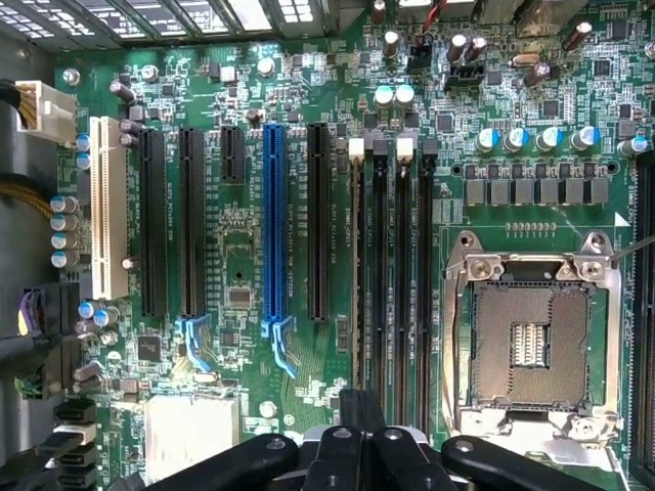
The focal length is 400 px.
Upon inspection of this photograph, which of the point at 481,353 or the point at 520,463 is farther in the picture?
the point at 481,353

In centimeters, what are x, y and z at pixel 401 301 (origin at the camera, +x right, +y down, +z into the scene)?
(3.5, 2.4, 18.6)

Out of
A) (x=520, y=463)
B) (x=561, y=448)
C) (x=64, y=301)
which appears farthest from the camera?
(x=64, y=301)

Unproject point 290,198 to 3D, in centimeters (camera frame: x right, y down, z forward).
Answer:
(-1.7, -2.5, 19.3)

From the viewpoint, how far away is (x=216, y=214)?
0.647 ft

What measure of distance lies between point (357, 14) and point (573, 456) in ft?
0.719

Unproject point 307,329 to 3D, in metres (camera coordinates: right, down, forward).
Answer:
(-0.009, 0.038, 0.194)

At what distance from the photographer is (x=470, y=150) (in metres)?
0.183

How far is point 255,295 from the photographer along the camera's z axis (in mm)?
197

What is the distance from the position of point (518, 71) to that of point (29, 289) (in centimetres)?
24.3

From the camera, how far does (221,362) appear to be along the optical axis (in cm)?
19.9

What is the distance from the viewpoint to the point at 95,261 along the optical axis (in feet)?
0.617

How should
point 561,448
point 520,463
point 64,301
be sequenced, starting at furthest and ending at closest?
point 64,301
point 561,448
point 520,463

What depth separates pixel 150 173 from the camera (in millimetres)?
190

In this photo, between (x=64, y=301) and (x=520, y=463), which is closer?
(x=520, y=463)

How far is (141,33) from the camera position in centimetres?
18.7

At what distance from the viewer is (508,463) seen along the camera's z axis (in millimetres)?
84

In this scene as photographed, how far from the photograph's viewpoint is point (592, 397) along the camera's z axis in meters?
0.180

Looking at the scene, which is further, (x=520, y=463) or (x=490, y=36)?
(x=490, y=36)

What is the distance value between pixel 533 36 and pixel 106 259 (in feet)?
0.719

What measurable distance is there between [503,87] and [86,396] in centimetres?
25.5

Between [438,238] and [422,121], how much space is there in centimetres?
5.5

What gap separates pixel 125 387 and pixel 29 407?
0.152 feet
